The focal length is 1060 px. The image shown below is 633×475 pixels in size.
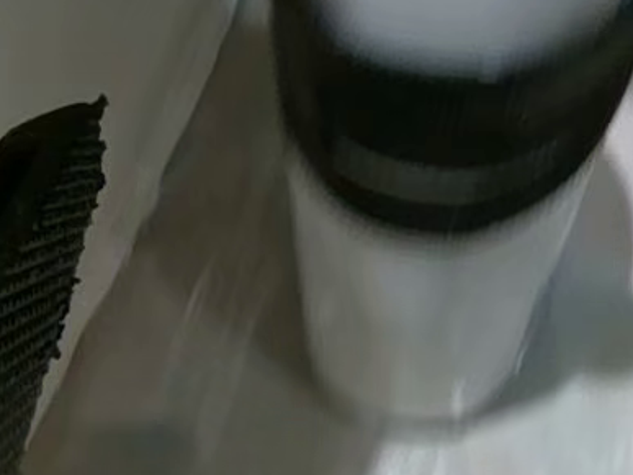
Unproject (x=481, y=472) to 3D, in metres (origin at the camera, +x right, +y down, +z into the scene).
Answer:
(0.046, 0.065, 0.292)

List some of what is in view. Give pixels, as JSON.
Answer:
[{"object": "black band", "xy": [453, 104]}]

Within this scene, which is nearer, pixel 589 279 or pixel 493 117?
pixel 493 117

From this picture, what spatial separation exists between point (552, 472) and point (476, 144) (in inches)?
6.71

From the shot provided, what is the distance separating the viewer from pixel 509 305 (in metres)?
0.221

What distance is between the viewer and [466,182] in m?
0.154

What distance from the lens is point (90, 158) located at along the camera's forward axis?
0.388ft

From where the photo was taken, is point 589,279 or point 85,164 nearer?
point 85,164

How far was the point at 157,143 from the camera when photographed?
1.080 feet

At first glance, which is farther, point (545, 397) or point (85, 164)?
point (545, 397)

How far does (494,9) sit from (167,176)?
227 mm

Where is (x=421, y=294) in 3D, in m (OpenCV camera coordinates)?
(0.020, 0.010, 0.199)

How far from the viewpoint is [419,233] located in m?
0.171

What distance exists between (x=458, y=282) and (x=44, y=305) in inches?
3.99

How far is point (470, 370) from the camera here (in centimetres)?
24.8

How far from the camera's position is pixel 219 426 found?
0.993 ft

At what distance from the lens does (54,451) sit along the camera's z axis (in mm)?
301
